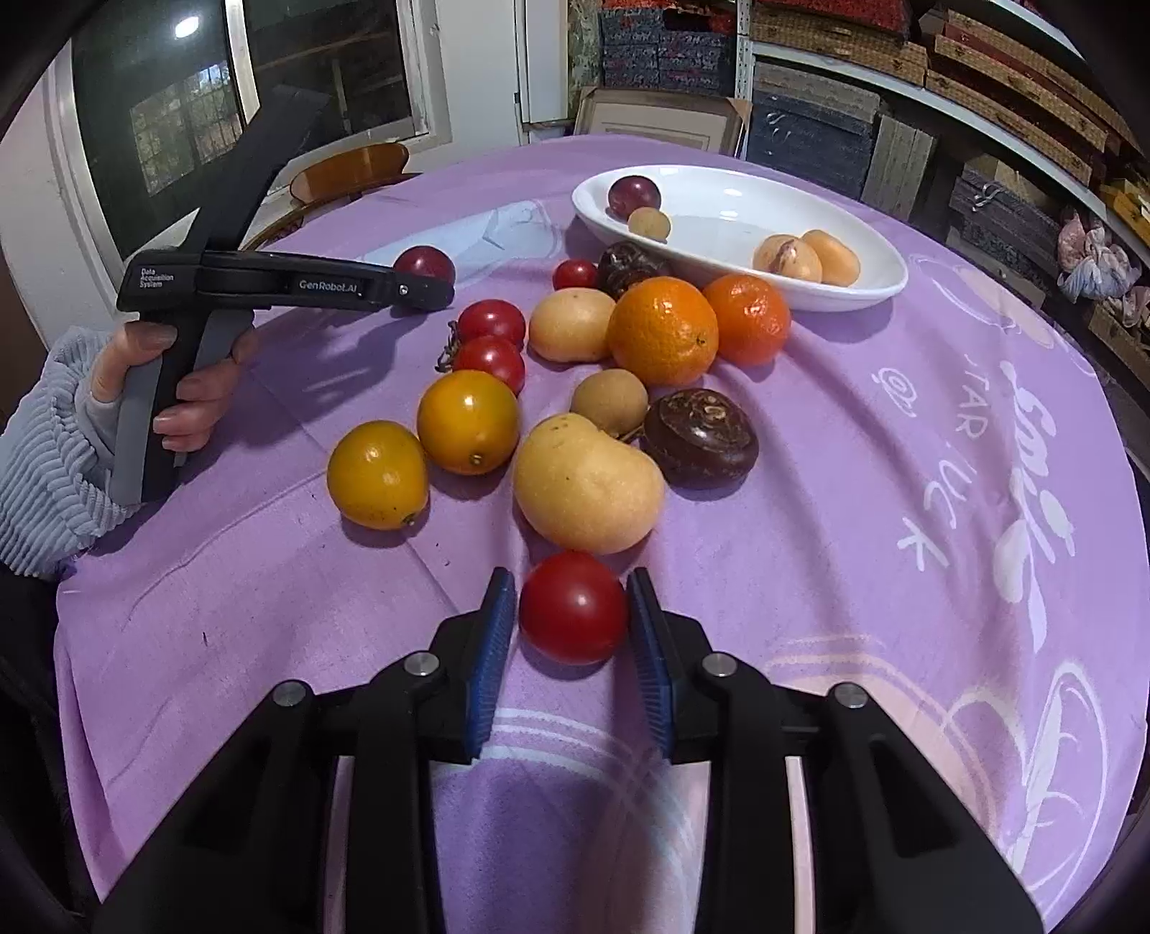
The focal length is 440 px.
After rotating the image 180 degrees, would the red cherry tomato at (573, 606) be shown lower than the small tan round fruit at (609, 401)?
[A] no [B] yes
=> A
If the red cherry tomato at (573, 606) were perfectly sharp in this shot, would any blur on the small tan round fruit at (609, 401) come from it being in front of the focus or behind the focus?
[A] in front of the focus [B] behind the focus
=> B
